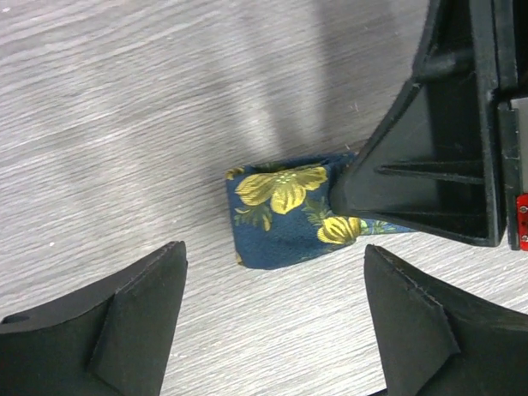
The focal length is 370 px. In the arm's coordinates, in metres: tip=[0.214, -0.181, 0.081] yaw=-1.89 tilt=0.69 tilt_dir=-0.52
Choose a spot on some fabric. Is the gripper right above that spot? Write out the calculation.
Fabric: at (289, 231)
Going straight down, the gripper lands at: (265, 234)
Gap right in the image ≈ 0.012 m
Gap up in the image ≈ 0.002 m
Image right, in the arm's axes = (cos(yaw), sin(yaw)) = (cos(-1.89), sin(-1.89)) = (-0.314, -0.949)
Image up, in the arm's axes = (-sin(yaw), cos(yaw)) = (0.949, -0.314)
Move = gap right · image right + gap up · image up = 0.012 · (-0.314, -0.949) + 0.002 · (0.949, -0.314) = (-0.002, -0.012) m
New position = tip + move = (0.214, -0.181) + (-0.002, -0.012) = (0.212, -0.193) m
Length of the move = √((-0.002)² + (-0.012)²) = 0.012 m
Lined up (within 0.02 m)? 0.012 < 0.02, so yes
